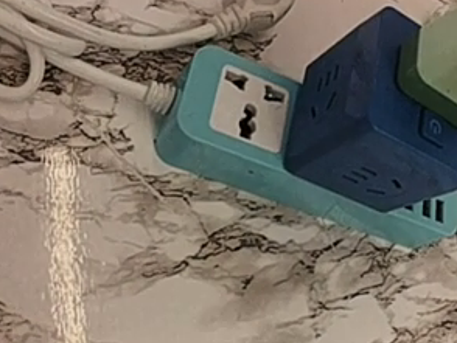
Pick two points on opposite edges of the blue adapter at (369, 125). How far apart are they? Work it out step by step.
Real span ≈ 7.6 cm
Opposite edges: (325, 52), (415, 203)
Span in the image = √((415 - 325)² + (203 - 52)²) = 176 px
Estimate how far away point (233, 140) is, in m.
0.216
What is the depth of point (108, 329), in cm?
19.9
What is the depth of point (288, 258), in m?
0.251
